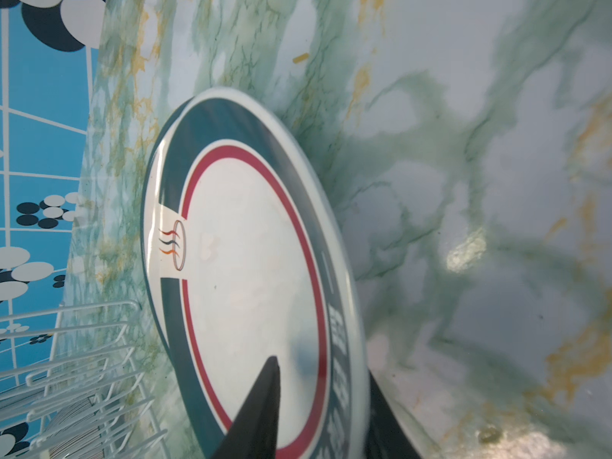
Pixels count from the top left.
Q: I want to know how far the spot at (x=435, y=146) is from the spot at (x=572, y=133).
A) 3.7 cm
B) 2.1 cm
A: A) 3.7 cm
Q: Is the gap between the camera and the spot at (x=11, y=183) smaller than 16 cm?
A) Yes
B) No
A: B) No
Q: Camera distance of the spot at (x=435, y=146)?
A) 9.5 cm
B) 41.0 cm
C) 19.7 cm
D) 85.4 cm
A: A) 9.5 cm
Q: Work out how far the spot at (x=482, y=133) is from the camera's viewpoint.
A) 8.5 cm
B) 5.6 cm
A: A) 8.5 cm
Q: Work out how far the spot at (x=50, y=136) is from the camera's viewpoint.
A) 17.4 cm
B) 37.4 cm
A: B) 37.4 cm
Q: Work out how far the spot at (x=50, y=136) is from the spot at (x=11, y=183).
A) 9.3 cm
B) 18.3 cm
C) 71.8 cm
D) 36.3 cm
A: A) 9.3 cm
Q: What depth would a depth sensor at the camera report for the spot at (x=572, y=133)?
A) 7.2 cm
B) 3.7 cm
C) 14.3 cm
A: A) 7.2 cm
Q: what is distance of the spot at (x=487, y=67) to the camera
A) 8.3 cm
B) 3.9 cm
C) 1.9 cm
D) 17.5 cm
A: A) 8.3 cm
